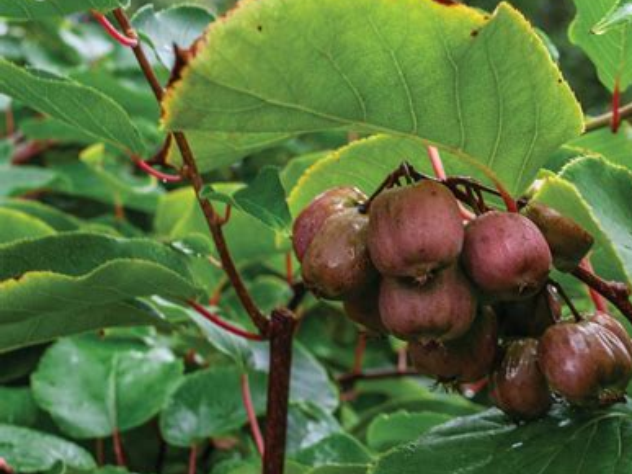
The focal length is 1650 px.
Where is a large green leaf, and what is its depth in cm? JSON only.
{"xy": [378, 74], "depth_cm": 38.1}
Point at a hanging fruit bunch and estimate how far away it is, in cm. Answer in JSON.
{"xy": [466, 288], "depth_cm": 40.3}
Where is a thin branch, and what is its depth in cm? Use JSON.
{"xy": [177, 136], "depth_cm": 46.3}
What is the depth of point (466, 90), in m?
0.389
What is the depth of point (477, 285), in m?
0.401
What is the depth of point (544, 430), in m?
0.442
